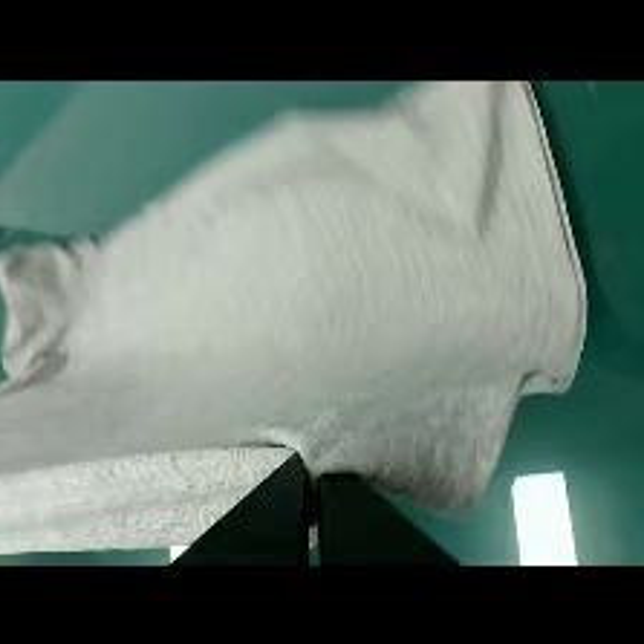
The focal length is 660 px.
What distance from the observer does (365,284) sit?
0.277 m

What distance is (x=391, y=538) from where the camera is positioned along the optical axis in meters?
0.113

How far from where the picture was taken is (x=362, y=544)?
0.368 ft

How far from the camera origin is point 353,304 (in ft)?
0.915

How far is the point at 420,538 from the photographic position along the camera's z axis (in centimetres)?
11.3
